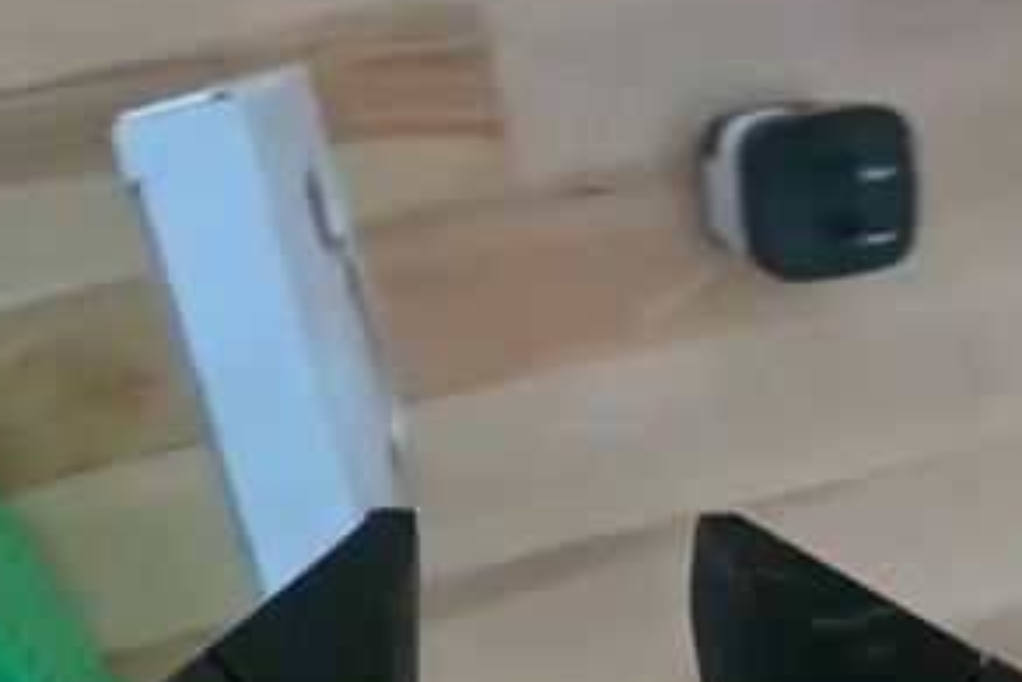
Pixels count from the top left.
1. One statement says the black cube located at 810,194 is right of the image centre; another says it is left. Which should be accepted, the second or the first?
the first
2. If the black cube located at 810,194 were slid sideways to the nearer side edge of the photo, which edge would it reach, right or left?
right
